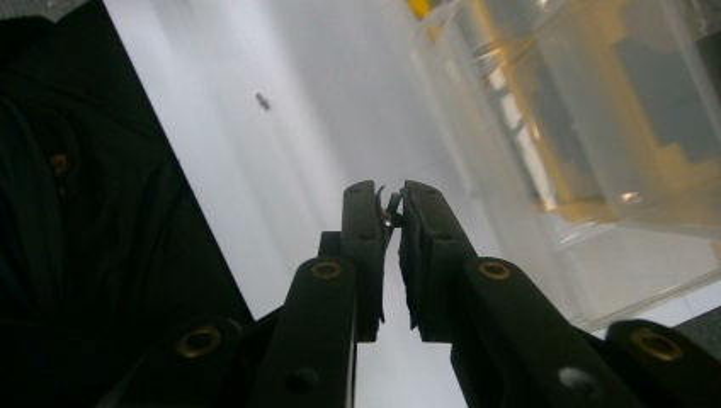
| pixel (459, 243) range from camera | 8.1 centimetres |
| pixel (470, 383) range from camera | 7.0 centimetres |
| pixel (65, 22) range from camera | 45.3 centimetres |
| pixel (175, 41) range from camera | 40.4 centimetres |
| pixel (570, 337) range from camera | 5.7 centimetres |
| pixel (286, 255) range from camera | 41.3 centimetres |
